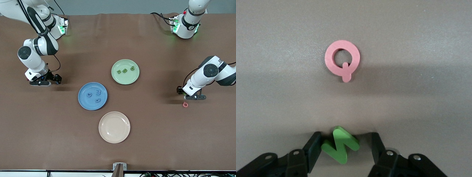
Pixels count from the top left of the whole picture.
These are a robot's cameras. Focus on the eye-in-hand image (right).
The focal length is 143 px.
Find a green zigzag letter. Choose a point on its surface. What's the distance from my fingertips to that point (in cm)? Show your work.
Where the fingertips would meet: at (346, 144), depth ≈ 16.4 cm
Green zigzag letter: at (340, 145), depth ≈ 14.6 cm
Forward = object depth - fingertip depth = 14.6 - 16.4 = -1.8 cm
Right of the fingertips ≈ -0.5 cm
Down from the fingertips ≈ -0.5 cm
Distance = sqrt(forward^2 + right^2 + down^2) = sqrt((-1.8)^2 + (-0.5)^2 + (-0.5)^2) = 1.9 cm
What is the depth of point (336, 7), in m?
0.134
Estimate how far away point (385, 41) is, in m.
0.138
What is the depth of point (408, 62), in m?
0.141
